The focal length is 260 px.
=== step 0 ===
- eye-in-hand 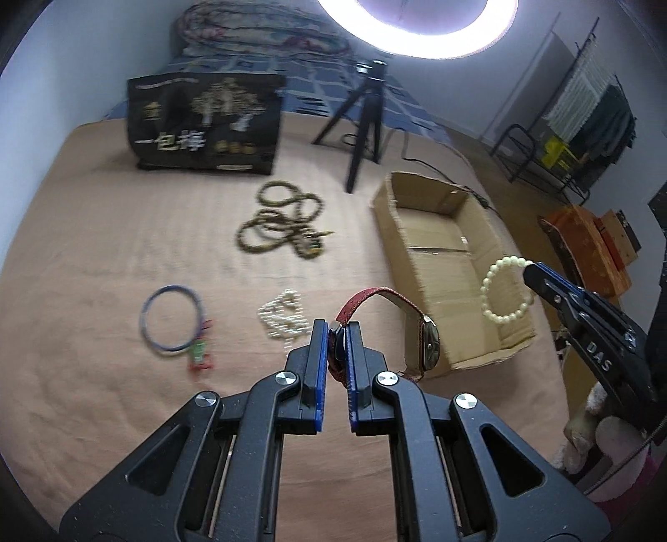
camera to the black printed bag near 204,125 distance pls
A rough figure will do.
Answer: approximately 11 in
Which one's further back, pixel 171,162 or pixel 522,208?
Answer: pixel 522,208
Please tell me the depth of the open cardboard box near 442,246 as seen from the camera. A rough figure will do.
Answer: approximately 14 in
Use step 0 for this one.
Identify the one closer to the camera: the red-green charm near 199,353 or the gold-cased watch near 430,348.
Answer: the gold-cased watch
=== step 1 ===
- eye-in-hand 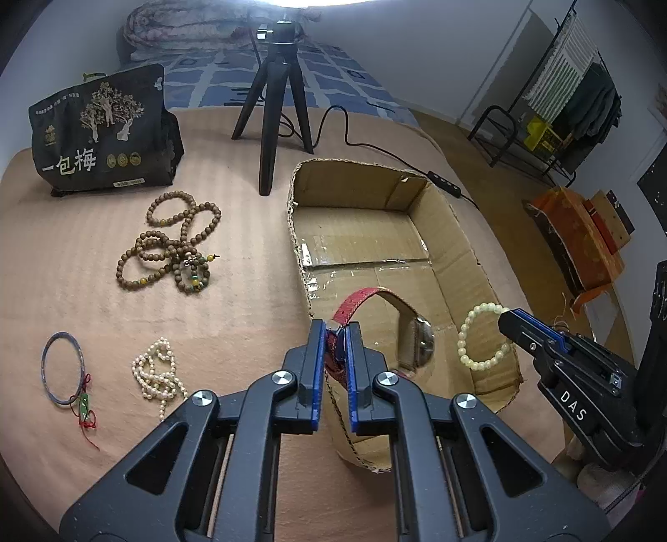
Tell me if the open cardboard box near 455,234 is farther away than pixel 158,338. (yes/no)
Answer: yes
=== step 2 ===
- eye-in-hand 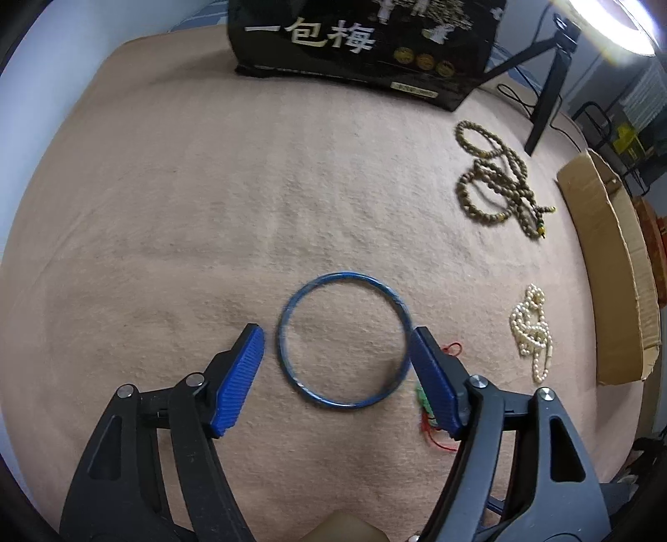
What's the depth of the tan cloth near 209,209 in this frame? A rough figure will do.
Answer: approximately 5 in
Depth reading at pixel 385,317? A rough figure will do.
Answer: approximately 5 in
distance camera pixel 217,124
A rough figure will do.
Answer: approximately 6 in
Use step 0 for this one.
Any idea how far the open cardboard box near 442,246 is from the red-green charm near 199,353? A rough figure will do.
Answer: approximately 14 in
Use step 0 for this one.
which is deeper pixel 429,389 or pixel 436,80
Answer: pixel 436,80
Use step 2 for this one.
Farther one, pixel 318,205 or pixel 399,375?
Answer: pixel 318,205
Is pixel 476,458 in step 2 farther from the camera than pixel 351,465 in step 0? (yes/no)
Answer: no
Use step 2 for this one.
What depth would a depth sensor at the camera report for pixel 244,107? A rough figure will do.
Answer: approximately 7 in
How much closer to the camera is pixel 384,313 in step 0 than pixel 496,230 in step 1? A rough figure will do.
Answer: 29 in
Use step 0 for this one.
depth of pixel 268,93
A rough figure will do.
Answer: approximately 10 in
